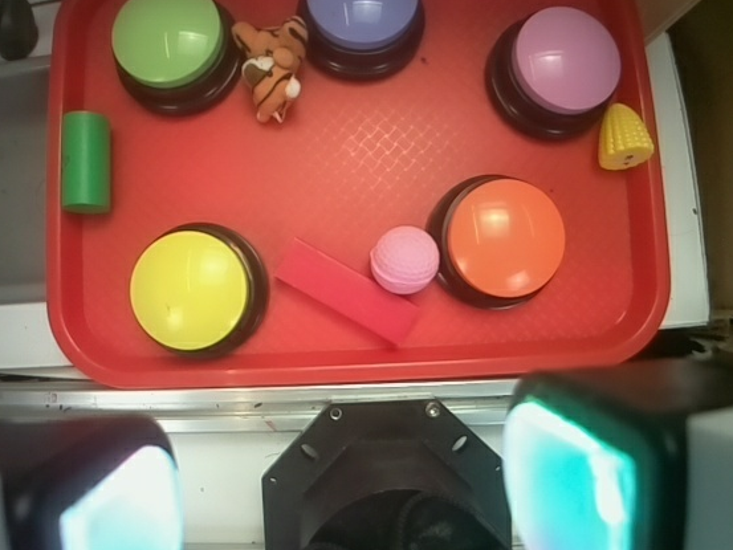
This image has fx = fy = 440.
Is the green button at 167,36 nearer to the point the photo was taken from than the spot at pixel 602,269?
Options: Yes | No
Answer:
Yes
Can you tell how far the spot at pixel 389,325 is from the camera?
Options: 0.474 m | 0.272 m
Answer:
0.272 m
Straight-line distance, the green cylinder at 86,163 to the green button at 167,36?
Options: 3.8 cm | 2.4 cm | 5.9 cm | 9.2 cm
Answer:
9.2 cm
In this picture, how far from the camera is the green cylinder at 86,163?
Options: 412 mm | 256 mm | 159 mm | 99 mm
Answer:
256 mm
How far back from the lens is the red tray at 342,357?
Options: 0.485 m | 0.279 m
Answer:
0.279 m
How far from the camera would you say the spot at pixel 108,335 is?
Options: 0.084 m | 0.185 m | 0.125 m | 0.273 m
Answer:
0.273 m
